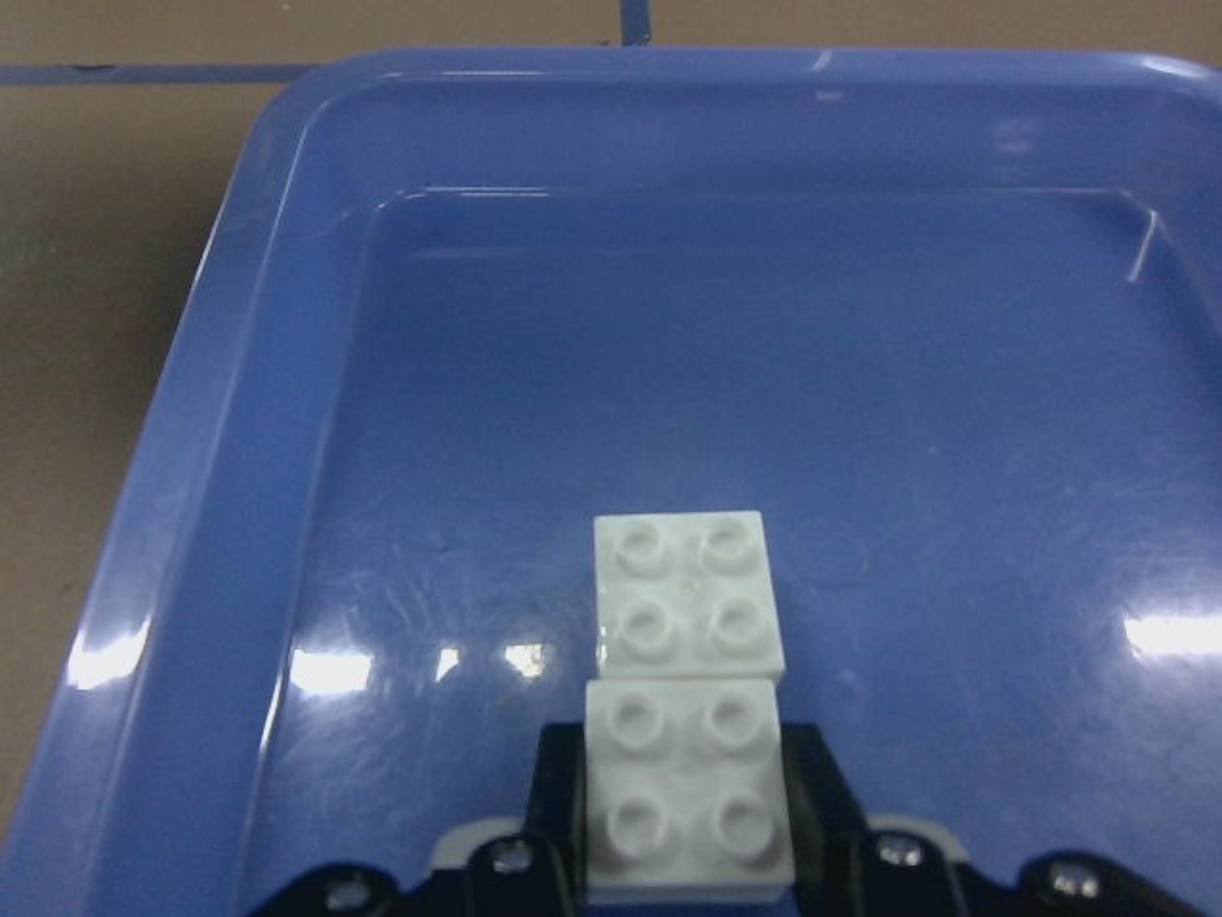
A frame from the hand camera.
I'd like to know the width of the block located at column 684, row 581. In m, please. I'd put it at 0.031 metres.
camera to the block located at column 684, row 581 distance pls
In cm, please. 16.2 centimetres, roughly.
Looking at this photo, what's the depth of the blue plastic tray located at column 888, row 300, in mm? About 229 millimetres.
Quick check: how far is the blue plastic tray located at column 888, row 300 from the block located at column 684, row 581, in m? Looks like 0.109 metres.
